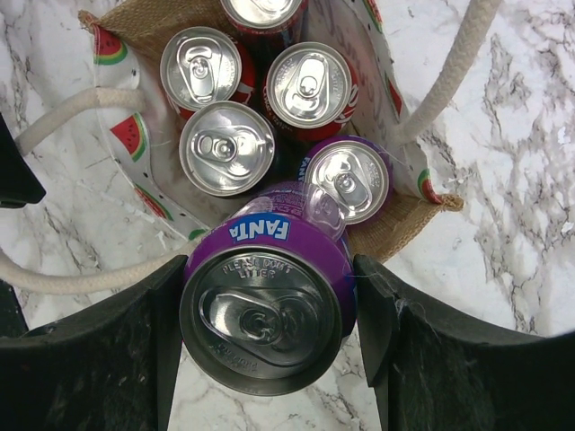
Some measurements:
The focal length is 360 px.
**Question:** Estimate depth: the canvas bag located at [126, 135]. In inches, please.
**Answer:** 8.9 in

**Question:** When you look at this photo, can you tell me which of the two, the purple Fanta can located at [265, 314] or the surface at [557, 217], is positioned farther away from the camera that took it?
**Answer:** The surface at [557, 217]

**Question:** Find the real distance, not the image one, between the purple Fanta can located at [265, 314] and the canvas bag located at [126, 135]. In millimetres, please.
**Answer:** 171 mm

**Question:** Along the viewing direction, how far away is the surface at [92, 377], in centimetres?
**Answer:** 6.6 cm

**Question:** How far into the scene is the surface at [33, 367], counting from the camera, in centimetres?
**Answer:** 5.1 cm

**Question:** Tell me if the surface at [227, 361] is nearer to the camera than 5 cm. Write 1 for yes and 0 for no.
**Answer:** 0

